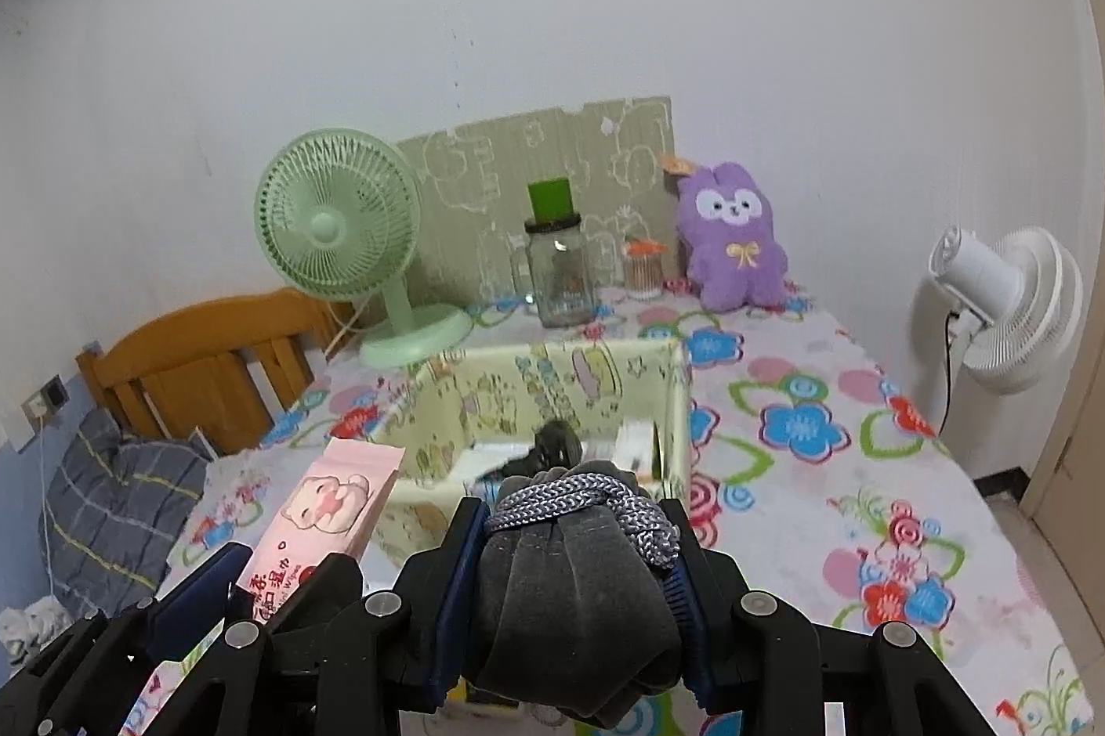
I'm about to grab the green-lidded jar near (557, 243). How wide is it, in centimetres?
7.2 cm
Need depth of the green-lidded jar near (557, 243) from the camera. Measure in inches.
22.5 in
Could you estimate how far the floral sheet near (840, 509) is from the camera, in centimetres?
29.4 cm
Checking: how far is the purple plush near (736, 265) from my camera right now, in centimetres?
56.5 cm
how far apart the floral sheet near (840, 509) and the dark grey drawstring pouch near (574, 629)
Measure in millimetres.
291 mm
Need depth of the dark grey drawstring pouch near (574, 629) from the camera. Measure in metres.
0.078 m
